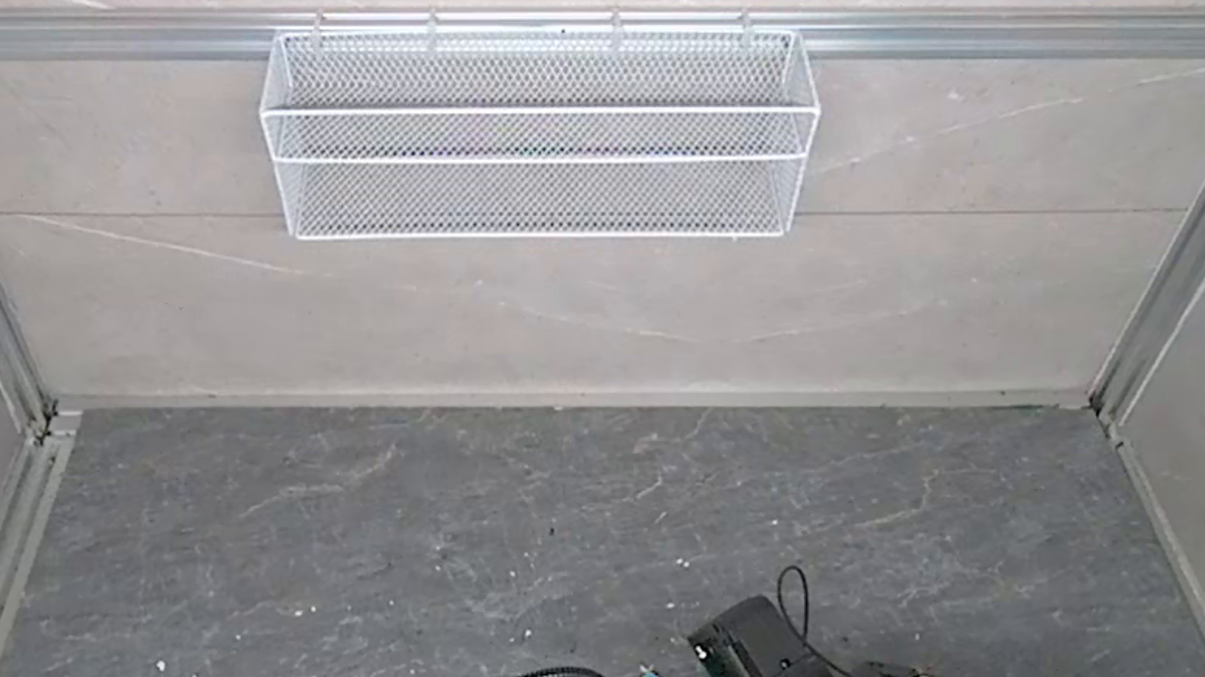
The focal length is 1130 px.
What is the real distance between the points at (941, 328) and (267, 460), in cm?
72.5
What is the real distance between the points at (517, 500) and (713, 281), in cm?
29.7
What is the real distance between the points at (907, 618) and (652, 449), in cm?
30.8
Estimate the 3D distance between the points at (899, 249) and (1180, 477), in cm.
39.2
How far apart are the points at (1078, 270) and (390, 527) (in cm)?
74.3
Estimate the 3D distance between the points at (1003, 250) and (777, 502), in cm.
33.4
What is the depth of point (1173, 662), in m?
1.035
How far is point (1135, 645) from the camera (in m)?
1.048
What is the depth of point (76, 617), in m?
1.061
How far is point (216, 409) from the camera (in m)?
1.237
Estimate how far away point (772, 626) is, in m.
0.752
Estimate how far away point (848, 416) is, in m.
1.229
